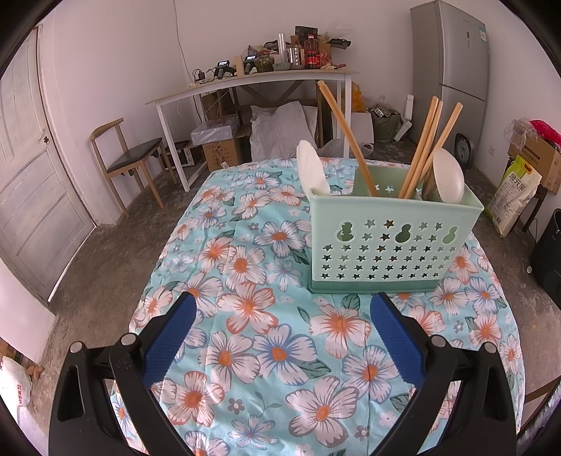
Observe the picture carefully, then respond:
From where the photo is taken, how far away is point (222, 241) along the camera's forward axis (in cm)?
32.3

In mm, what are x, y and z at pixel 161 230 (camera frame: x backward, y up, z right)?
(-1187, 34, -732)

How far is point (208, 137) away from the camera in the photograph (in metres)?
1.28

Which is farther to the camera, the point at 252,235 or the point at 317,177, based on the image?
the point at 252,235

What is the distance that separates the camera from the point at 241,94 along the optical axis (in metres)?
1.87

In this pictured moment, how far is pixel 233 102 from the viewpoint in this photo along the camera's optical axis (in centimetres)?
191.1

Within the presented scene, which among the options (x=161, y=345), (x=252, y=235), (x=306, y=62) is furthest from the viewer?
(x=306, y=62)

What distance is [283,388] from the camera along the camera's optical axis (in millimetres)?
180

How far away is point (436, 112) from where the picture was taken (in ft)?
0.53

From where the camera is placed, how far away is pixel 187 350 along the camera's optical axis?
0.21 m

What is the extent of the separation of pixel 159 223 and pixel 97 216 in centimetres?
72.1

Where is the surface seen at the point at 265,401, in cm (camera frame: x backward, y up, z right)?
(-17.0, -16.6, -1.5)

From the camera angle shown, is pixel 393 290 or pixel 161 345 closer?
pixel 161 345

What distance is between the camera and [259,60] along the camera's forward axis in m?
1.05

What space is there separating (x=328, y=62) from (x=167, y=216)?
5.695ft

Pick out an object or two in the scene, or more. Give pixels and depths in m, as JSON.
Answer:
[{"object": "mint-green perforated utensil holder", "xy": [385, 245], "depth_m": 0.198}, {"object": "white desk", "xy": [252, 79], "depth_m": 0.886}, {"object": "wooden chair", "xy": [129, 161], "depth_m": 1.103}, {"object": "floral tablecloth", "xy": [245, 315], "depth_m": 0.239}]

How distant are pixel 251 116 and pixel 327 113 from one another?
25.80 inches

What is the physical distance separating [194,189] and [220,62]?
3.329ft
